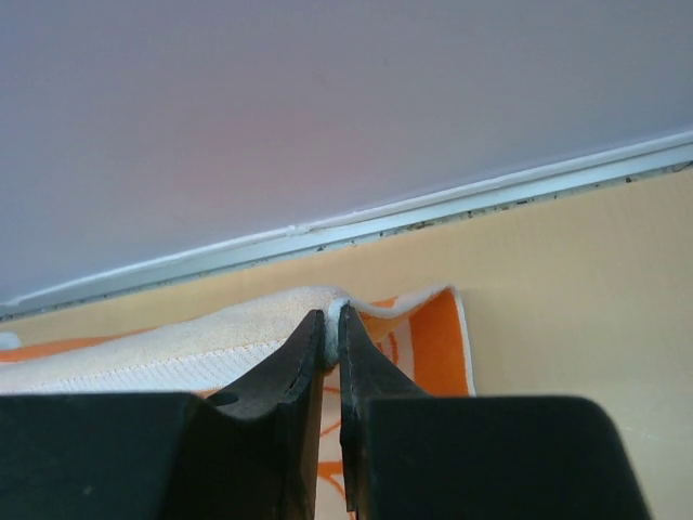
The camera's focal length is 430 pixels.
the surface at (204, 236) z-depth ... 517 millimeters
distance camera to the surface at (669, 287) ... 324 millimeters
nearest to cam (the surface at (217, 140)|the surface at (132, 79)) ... the surface at (132, 79)
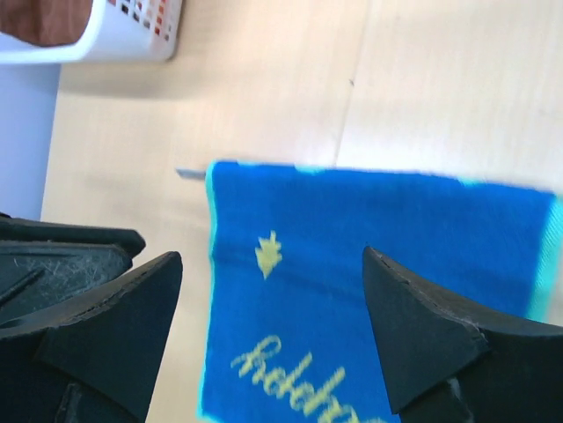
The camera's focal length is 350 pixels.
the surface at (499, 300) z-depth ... 200 millimeters
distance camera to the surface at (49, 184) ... 552 millimeters
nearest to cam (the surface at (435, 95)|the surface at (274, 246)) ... the surface at (435, 95)
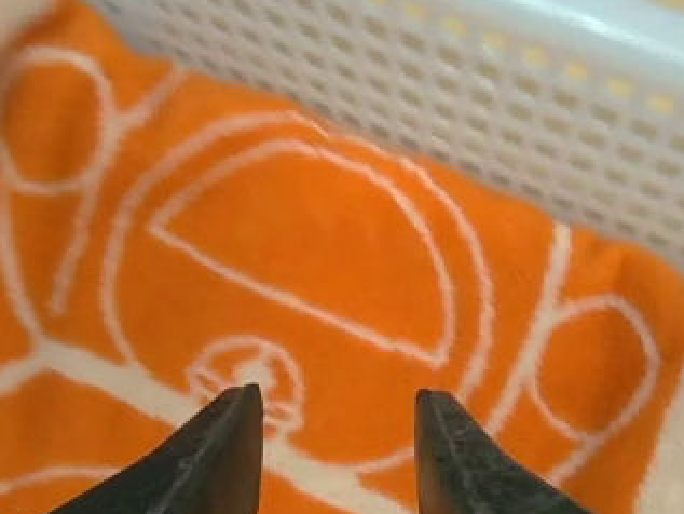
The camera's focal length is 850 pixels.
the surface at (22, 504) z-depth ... 269 millimeters
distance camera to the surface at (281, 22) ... 235 millimeters
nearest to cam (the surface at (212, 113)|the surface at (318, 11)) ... the surface at (318, 11)
